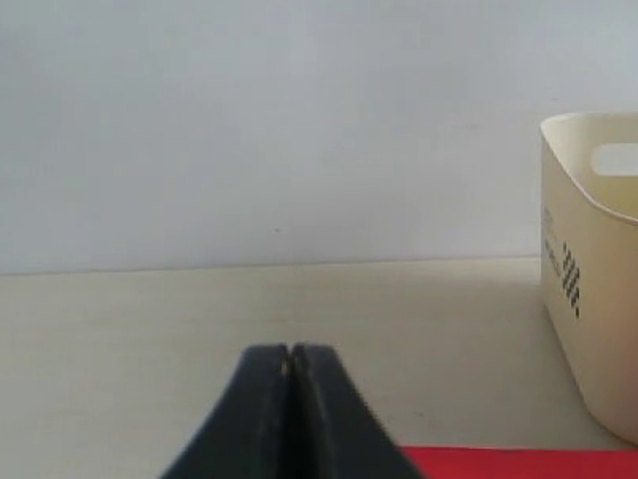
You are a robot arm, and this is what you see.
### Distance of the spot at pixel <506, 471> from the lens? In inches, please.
16.2

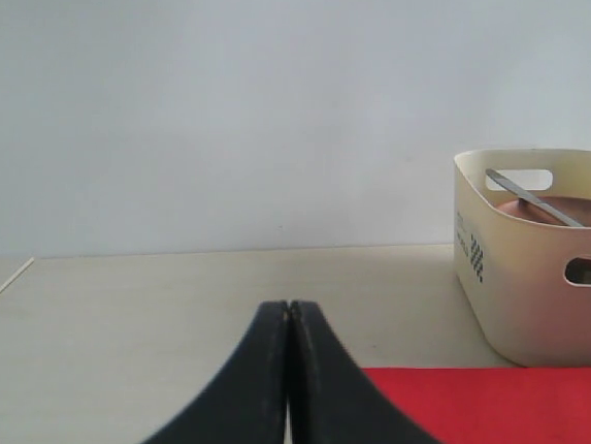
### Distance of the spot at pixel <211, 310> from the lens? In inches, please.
22.6

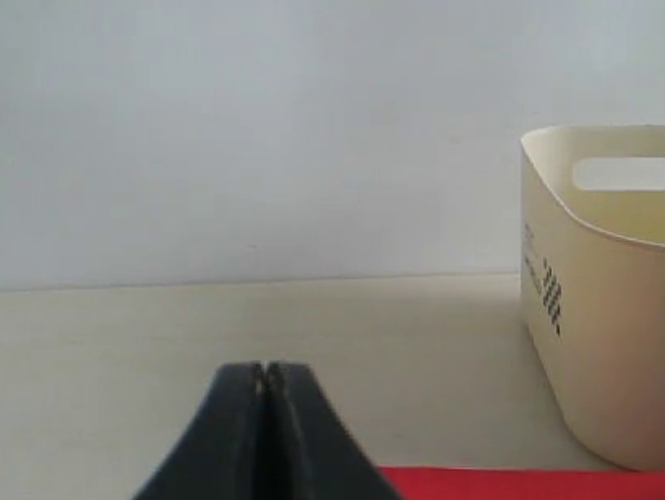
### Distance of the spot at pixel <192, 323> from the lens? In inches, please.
23.8

